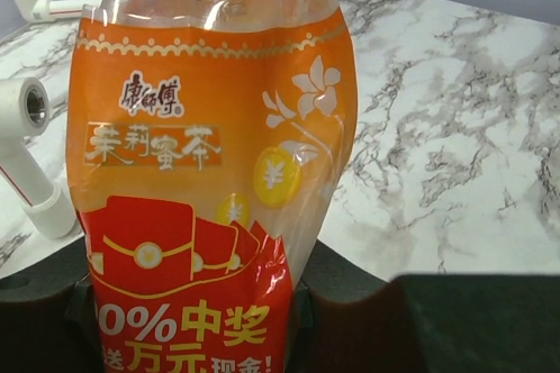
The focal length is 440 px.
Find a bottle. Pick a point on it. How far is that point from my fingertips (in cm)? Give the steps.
Where the fingertips would meet: at (206, 201), depth ≈ 14.9 cm
Bottle: at (214, 111), depth ≈ 7.1 cm
Ahead = object depth − fingertip depth = 7.1 − 14.9 = -7.8 cm
Right of the fingertips ≈ 0.5 cm
Down from the fingertips ≈ -2.4 cm
Straight-line distance = √(ahead² + right² + down²) = √((-7.8)² + 0.5² + (-2.4)²) = 8.2 cm
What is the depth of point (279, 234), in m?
0.075
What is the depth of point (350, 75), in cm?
8.8
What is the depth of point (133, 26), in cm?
7.2
